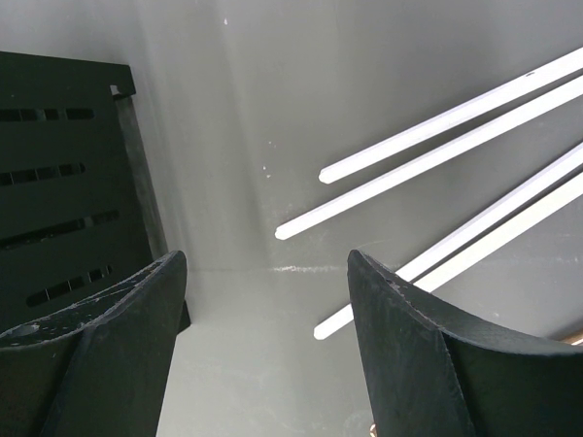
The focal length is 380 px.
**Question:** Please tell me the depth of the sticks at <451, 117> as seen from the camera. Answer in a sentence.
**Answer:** It's roughly 16 cm from the lens.

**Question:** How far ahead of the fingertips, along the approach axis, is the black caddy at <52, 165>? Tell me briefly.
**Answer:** 7 cm ahead.

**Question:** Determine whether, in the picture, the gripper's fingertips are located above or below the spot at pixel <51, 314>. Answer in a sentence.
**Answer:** In the picture, the gripper's fingertips are above the spot at pixel <51, 314>.

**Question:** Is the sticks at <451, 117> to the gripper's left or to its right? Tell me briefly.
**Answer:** Easy: right.

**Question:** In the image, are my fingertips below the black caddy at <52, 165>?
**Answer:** Yes.

